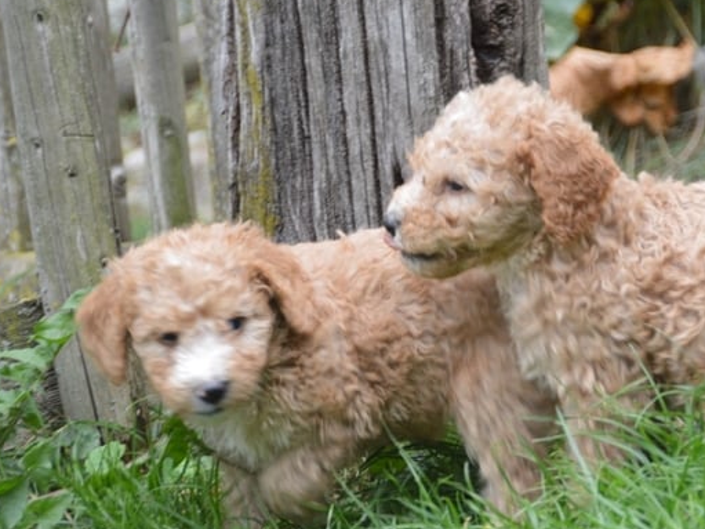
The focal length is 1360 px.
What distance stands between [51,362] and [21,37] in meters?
1.14

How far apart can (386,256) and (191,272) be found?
68cm

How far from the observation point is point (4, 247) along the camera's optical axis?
7551 millimetres

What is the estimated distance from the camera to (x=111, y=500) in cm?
430

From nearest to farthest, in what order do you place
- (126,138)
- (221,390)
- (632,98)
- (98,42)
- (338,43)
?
(221,390) → (338,43) → (98,42) → (632,98) → (126,138)

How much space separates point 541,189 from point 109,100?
3.55m

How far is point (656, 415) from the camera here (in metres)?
3.79

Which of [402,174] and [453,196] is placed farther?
[402,174]

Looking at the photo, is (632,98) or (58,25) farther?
(632,98)

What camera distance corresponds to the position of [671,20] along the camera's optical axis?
30.5 ft

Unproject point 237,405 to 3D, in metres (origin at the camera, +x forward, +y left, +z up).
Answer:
(3.87, 0.33, -0.40)

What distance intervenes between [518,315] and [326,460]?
2.35 ft

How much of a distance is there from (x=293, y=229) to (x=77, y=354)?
906mm

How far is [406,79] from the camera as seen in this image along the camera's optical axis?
179 inches

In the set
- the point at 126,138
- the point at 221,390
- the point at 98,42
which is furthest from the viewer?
the point at 126,138

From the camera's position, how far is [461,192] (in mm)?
3864

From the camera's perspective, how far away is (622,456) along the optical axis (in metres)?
3.84

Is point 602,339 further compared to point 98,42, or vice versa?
point 98,42

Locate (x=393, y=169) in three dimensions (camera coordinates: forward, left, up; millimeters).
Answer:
(4658, -142, 327)

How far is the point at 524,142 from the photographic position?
381 centimetres

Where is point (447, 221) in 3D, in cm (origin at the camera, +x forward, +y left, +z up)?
(384, -27, 12)

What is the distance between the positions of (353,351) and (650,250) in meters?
0.92

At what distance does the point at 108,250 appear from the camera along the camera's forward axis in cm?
494
